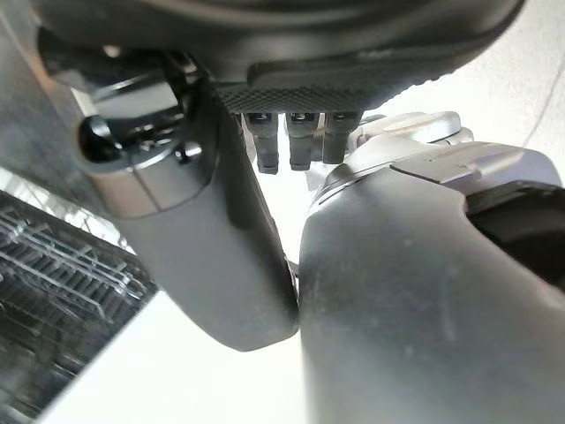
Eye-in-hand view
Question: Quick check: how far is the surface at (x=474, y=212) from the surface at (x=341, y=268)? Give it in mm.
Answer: approx. 46 mm

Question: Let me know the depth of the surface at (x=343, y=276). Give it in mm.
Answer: approx. 81 mm

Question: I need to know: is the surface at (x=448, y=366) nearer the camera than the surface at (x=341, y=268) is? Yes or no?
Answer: yes

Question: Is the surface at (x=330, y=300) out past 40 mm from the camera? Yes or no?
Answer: yes

